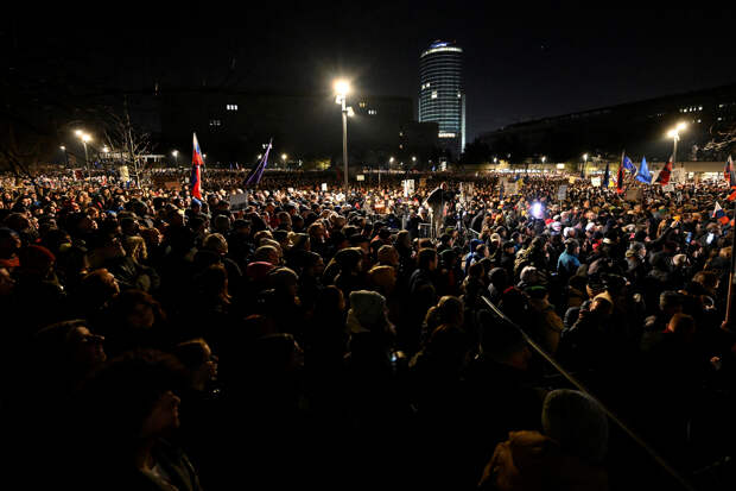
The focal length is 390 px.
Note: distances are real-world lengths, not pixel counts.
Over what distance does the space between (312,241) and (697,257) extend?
7.88 metres

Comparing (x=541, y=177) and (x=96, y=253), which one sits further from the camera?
(x=541, y=177)

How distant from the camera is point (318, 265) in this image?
4359mm

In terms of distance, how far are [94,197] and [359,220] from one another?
10.1 meters

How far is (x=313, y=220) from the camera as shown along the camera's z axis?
352 inches

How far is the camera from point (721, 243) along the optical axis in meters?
8.19

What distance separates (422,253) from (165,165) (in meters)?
80.0

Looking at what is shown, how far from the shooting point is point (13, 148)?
241 centimetres

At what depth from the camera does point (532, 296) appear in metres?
4.11

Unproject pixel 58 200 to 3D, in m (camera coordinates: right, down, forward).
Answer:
(-10.39, -1.52, 13.22)

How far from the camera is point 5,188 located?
16750mm

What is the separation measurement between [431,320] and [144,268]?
3.30m

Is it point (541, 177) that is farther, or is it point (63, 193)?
point (541, 177)

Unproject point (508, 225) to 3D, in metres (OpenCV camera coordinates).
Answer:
(4.54, -0.65, 12.69)

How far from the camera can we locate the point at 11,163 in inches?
90.9

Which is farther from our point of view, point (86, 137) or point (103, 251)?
point (103, 251)

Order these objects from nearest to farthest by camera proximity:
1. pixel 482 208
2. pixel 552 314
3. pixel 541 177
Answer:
pixel 552 314, pixel 482 208, pixel 541 177

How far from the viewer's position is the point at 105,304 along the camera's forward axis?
3230 mm

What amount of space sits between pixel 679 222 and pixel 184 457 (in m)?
13.0

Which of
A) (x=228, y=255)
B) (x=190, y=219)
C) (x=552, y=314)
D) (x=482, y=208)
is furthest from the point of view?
(x=482, y=208)

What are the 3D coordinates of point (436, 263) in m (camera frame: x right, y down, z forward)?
(0.89, 0.23, 5.10)

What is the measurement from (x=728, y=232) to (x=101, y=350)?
40.0 feet

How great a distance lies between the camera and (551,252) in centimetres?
844
